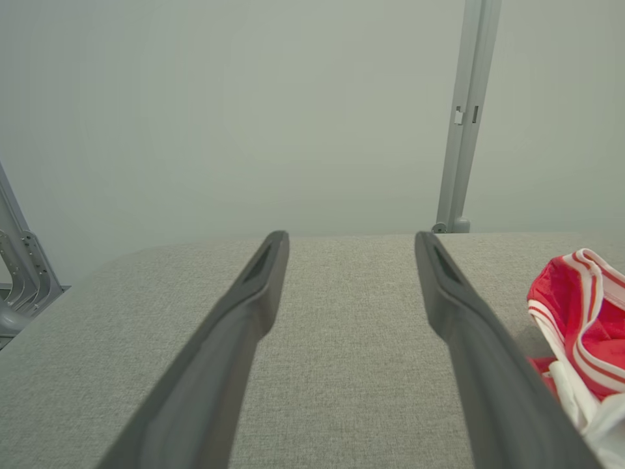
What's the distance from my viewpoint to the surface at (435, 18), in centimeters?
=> I'd estimate 54.9 cm.
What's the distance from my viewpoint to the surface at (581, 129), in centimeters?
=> I'd estimate 62.6 cm.
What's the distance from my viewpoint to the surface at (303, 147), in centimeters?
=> I'd estimate 67.7 cm.
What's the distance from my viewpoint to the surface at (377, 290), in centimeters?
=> I'd estimate 32.3 cm.
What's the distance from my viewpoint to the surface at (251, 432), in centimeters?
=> I'd estimate 21.3 cm.
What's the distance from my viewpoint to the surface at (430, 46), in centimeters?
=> I'd estimate 57.2 cm.
